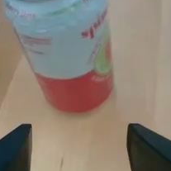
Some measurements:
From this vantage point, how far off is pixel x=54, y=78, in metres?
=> Estimated at 0.186m.
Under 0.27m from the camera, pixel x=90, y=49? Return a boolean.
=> true
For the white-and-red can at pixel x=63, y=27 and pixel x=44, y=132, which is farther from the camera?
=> Probably pixel x=44, y=132.
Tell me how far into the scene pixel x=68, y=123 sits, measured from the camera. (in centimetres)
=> It's about 23.1cm away.
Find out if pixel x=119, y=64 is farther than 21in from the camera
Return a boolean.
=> false
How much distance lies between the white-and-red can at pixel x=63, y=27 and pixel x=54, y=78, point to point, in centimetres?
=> I get 4.8cm.
